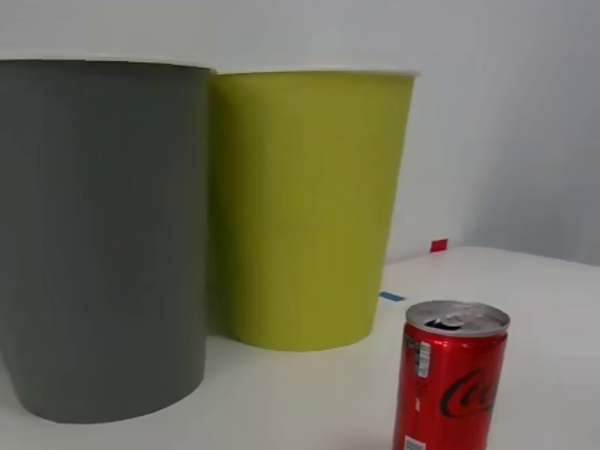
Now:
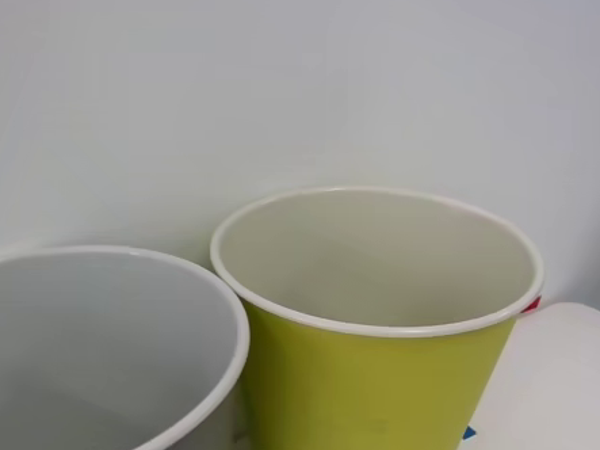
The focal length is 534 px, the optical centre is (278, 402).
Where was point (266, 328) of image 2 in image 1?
[223, 95]
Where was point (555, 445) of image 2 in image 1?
[470, 299]
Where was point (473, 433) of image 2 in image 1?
[402, 298]
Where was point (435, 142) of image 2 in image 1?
[339, 67]
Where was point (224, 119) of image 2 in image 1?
[183, 9]
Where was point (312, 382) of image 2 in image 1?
[263, 139]
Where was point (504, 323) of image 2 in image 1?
[394, 85]
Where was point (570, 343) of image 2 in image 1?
[475, 261]
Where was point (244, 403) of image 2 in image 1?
[210, 217]
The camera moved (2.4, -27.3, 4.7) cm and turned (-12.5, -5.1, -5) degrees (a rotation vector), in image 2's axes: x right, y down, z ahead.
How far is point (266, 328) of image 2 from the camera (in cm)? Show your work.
Same point in image 1: (223, 95)
Lens distortion: small
Without the rotation = (223, 95) rotated by (12.5, 5.1, 5) degrees = (303, -86)
Shift in y = -86 - 328 = -414 px
Pixels from centre = -86 - 402 = -488 px
Depth = (focal length · move down - pixels from centre · move ahead) / shift = (534 · (-27.3) - (-488) · 4.7) / (-414) = (-14578.2 - (-2293.6)) / (-414) = -12284.6 / (-414) = 29.7 cm
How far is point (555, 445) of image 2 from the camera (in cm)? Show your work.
Same point in image 1: (470, 299)
Lens distortion: small
Without the rotation = (470, 299) rotated by (12.5, 5.1, 5) degrees = (556, 186)
Shift in y = 186 - 445 = -259 px
Pixels from centre = 186 - 402 = -216 px
Depth = (focal length · move down - pixels from centre · move ahead) / shift = (534 · (-27.3) - (-216) · 4.7) / (-259) = (-14578.2 - (-1015.2)) / (-259) = -13563 / (-259) = 52.4 cm
